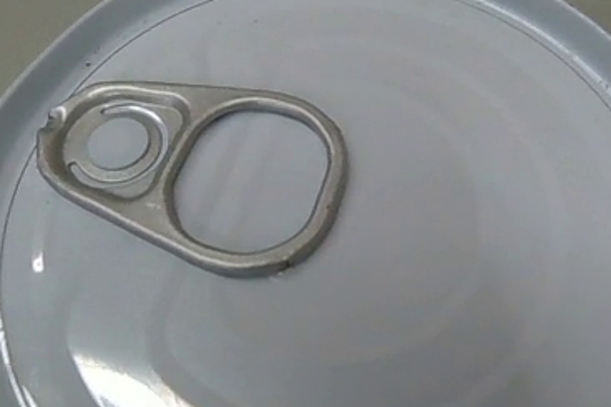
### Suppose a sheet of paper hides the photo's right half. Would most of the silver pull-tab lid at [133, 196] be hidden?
No.

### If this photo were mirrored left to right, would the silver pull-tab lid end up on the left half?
No.

